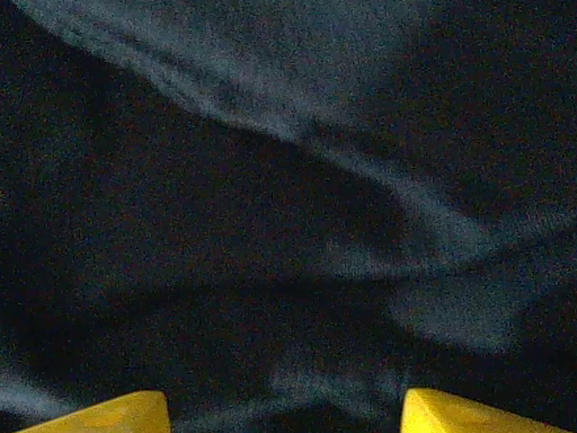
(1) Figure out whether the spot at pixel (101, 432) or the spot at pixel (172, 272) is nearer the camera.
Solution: The spot at pixel (101, 432)
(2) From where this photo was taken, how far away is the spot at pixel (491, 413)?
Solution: Approximately 3.1 in
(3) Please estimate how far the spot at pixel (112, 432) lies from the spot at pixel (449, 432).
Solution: Approximately 1.9 in
